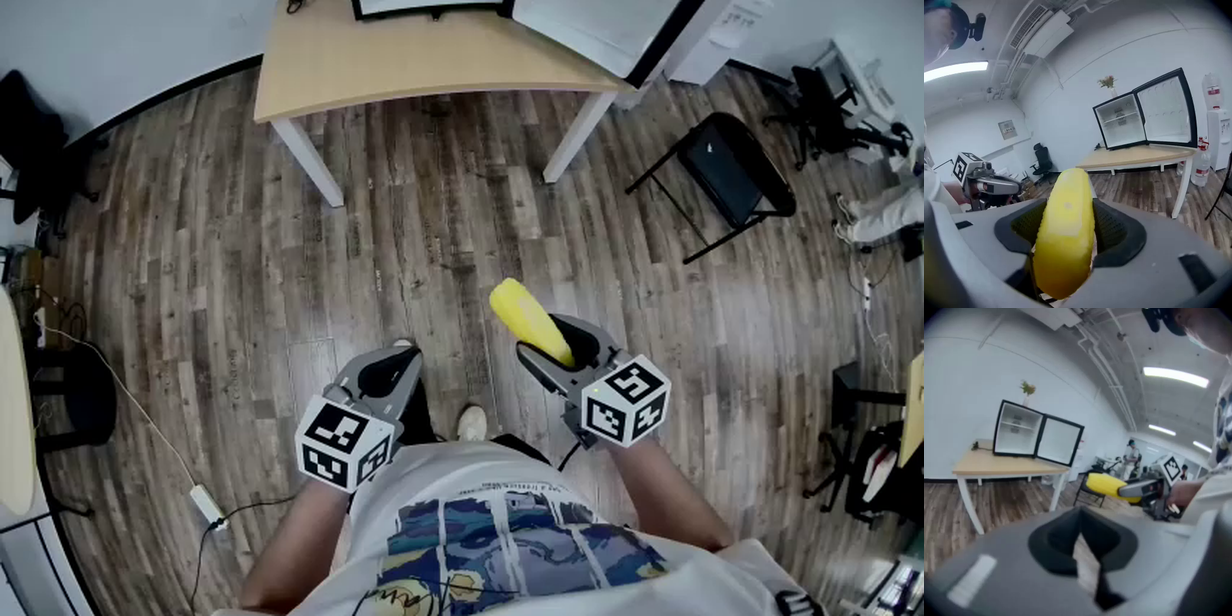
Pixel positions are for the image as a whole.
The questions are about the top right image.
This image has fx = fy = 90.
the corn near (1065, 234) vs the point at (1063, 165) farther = The point at (1063, 165)
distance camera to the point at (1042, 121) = 7.4 ft
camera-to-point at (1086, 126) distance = 5.7 ft
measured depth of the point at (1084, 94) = 4.9 ft
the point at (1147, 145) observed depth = 2.3 ft
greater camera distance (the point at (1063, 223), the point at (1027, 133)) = The point at (1027, 133)
